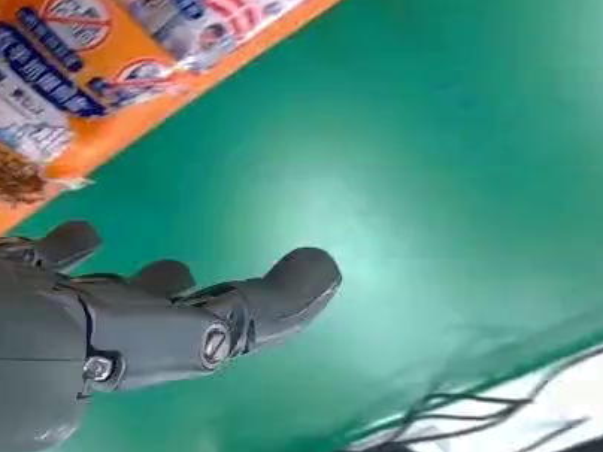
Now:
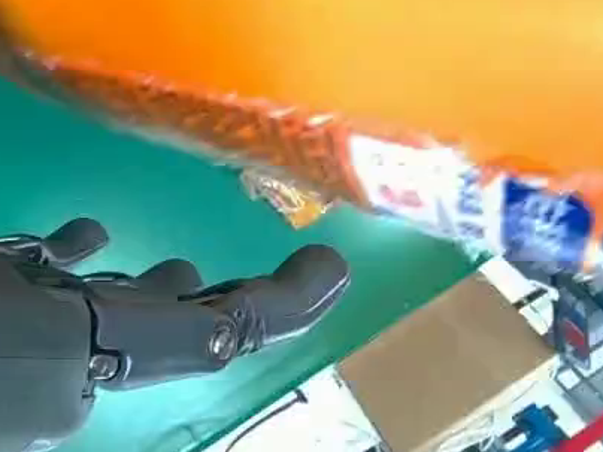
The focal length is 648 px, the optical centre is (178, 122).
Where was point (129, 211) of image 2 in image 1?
[545, 68]
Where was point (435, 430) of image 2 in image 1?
out of view
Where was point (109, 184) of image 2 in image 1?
[536, 26]
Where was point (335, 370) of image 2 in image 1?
out of view
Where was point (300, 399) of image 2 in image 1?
out of view
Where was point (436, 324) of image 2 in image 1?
out of view
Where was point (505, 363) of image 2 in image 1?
out of view
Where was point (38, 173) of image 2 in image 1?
[454, 4]
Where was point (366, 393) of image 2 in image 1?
out of view
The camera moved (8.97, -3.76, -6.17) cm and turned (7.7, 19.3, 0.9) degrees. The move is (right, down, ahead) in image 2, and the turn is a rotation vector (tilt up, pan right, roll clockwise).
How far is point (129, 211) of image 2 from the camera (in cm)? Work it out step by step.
Same point in image 1: (545, 68)
Lens distortion: small
With the camera's turn undone = (545, 68) rotated by (-7.7, -19.3, -0.9) degrees = (294, 154)
Disparity in x = 294 - 129 = 165 px
Pixels from centre = 294 - 178 = 116 px
Depth = (focal length × move right - pixels from centre × move ahead) / disparity = (648 × 8.97 - 116 × (-6.17)) / 165 = (5812.56 - (-715.72)) / 165 = 6528.28 / 165 = 39.6 cm
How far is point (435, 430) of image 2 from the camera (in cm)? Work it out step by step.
Same point in image 1: out of view, so can't triangulate
Estimated depth ≈ 69.5 cm
